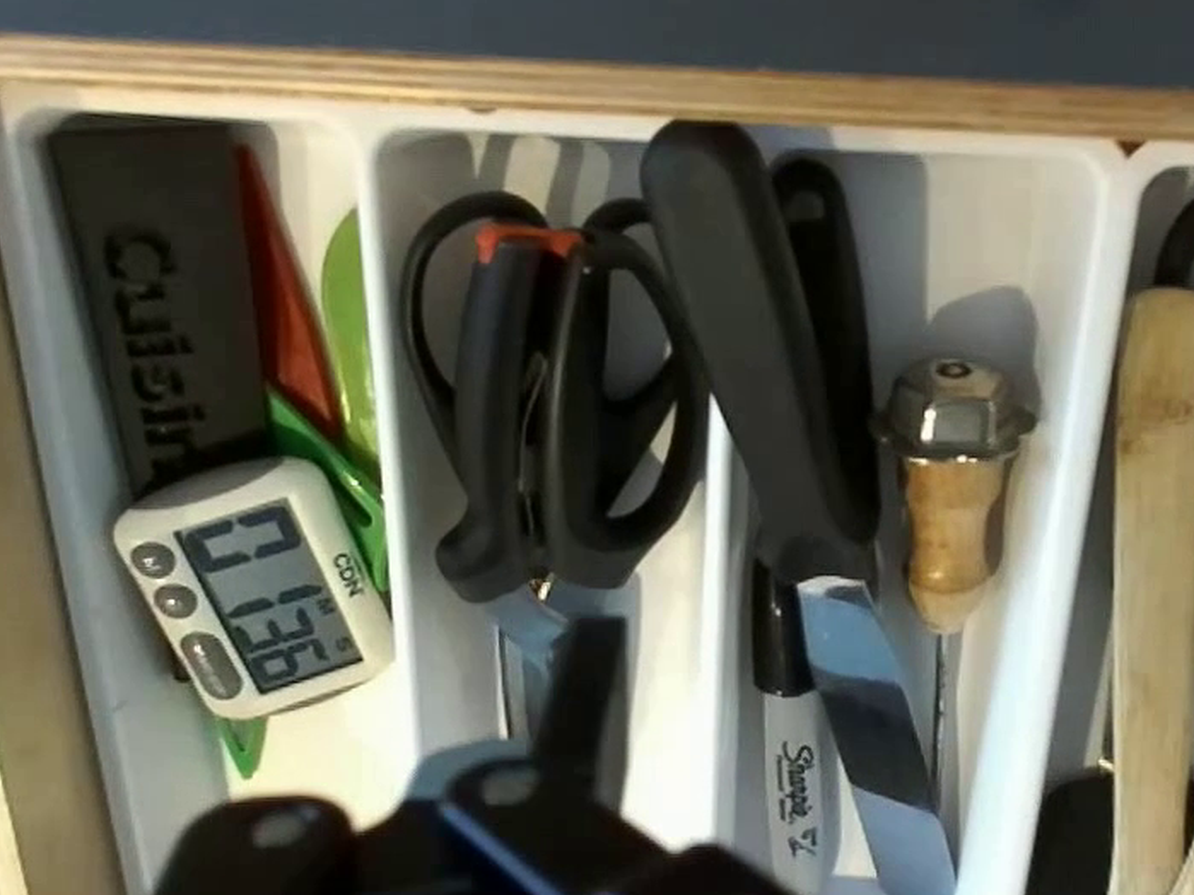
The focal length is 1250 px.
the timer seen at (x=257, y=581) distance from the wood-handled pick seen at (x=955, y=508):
8.2 in
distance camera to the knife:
11.9 in
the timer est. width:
2.5 in
